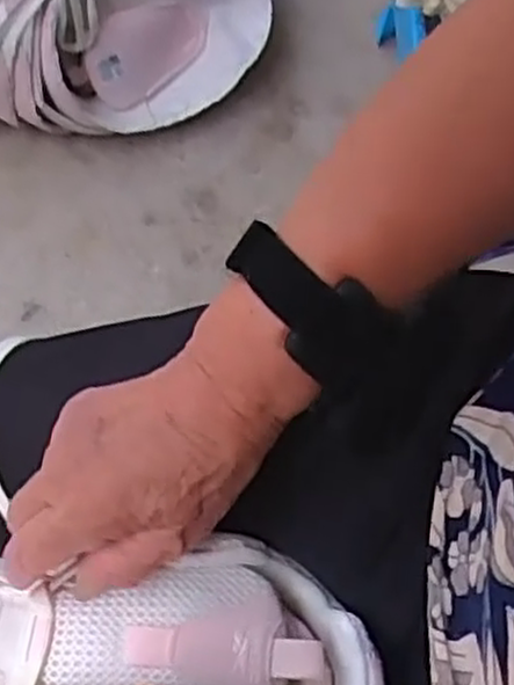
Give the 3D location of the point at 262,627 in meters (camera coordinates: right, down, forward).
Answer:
(0.002, 0.119, 0.357)

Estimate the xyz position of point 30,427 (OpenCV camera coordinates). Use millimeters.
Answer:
(-112, 42, 422)

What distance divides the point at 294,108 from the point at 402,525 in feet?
2.128

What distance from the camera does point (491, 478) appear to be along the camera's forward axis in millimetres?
331

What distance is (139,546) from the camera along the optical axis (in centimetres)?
33.2

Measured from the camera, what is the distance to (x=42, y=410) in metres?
0.427

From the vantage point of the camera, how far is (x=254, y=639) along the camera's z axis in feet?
1.157

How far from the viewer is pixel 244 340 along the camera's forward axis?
0.320 metres

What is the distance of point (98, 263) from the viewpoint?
0.846m

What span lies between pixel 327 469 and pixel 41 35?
578 mm

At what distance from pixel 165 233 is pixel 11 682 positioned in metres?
0.577

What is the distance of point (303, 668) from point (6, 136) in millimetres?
686

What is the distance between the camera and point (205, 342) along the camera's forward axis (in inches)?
13.10

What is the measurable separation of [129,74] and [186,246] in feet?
0.582

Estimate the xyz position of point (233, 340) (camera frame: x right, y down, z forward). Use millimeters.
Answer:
(-9, 0, 323)

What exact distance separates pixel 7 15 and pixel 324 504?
587 mm

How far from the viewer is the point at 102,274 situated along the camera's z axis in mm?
840

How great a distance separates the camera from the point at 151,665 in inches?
13.38
